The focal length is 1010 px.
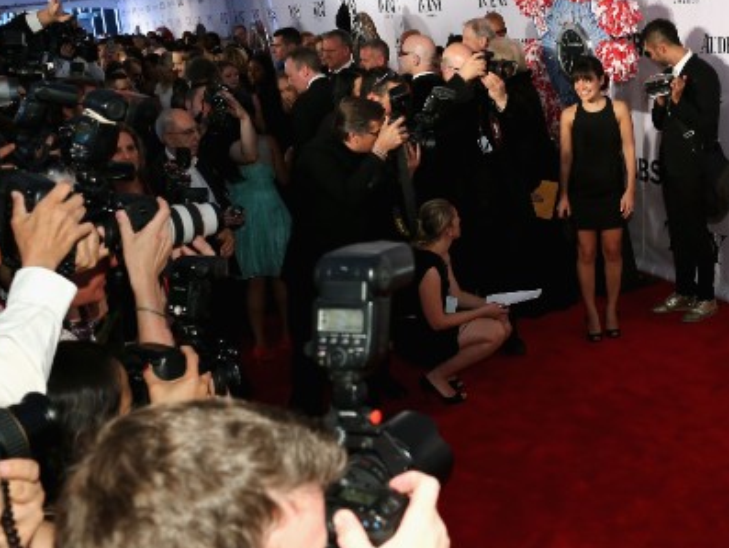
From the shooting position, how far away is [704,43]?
206 inches

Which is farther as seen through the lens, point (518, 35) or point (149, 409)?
point (518, 35)

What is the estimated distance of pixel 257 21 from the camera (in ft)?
42.7

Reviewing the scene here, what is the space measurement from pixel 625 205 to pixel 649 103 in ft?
3.64

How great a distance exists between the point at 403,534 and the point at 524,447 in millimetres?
2881

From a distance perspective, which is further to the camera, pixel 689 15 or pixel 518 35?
pixel 518 35

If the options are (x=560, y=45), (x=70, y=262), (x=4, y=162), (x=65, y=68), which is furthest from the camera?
(x=65, y=68)

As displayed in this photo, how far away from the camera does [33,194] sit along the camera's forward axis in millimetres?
2235

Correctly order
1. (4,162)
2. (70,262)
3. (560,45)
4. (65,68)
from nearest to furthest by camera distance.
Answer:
(70,262) → (4,162) → (560,45) → (65,68)

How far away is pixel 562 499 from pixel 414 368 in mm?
1621

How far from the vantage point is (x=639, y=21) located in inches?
214

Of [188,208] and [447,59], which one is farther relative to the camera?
[447,59]

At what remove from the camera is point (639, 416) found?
4087 millimetres

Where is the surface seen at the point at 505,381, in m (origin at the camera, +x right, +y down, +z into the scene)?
(0.66, 0.50, 4.64)

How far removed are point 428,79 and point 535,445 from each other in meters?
2.51

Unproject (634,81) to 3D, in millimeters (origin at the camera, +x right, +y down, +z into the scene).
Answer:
(1591, -1133, 5829)

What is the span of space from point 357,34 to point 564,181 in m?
3.20

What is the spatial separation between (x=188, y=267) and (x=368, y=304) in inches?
48.8

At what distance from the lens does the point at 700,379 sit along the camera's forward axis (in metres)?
4.36

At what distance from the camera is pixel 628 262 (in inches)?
226

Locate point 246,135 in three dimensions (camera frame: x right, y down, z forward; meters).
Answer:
(-0.57, -0.68, 5.00)

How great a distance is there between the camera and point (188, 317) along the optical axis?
2507 millimetres

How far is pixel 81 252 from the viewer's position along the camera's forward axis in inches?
88.7
